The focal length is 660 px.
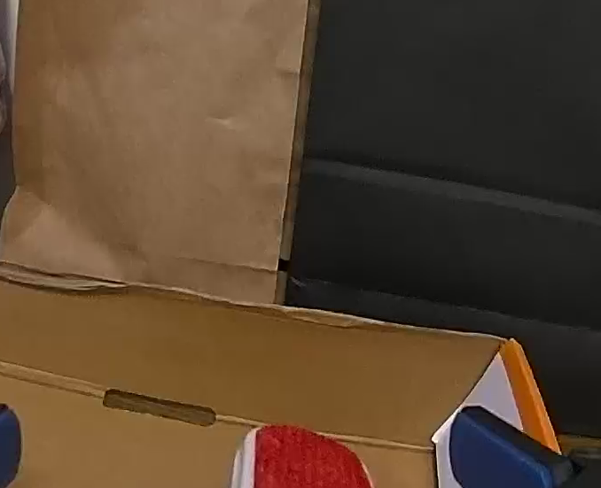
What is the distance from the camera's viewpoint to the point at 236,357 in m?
0.307

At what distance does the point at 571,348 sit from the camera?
1.075ft

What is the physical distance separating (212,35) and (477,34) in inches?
5.72

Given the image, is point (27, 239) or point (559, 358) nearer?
point (559, 358)

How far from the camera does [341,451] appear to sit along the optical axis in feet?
0.863

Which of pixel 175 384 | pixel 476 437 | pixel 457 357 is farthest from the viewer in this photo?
pixel 175 384

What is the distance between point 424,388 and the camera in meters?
0.302

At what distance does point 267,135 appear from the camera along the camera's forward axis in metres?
0.360

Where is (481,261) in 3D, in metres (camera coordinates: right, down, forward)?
(0.091, 0.009, 0.324)

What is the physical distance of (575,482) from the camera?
0.083 metres

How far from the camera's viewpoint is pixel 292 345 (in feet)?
0.987

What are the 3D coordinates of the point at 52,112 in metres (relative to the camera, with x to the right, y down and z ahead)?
(-0.158, -0.085, 0.397)

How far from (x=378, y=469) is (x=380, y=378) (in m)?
0.044

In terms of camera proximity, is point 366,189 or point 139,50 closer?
point 366,189

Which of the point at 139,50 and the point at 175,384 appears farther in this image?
the point at 139,50

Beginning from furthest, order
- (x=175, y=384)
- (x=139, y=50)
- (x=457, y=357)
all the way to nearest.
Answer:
(x=139, y=50), (x=175, y=384), (x=457, y=357)

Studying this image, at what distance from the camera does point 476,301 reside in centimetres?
33.1

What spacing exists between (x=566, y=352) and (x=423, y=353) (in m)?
0.093

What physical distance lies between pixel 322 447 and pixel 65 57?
11.16 inches

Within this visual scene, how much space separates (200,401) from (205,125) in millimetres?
151

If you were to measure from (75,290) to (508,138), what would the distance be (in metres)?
0.220

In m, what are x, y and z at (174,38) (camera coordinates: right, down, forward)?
(-0.070, -0.116, 0.355)

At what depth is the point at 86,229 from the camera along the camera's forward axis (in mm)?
401
